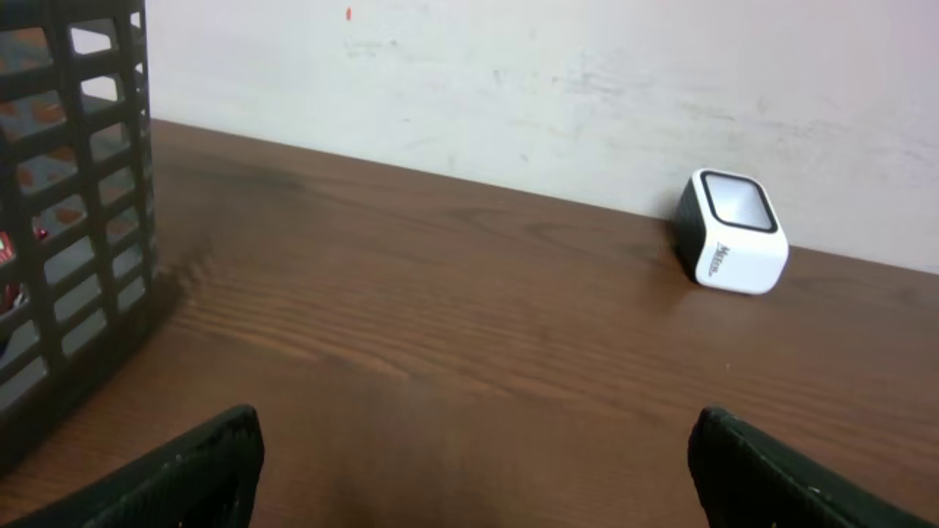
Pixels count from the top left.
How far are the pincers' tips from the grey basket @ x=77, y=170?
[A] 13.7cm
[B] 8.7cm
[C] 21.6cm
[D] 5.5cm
[C]

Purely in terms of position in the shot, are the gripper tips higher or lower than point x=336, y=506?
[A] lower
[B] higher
[B]

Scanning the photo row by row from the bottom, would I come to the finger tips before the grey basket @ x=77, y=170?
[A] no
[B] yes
[B]

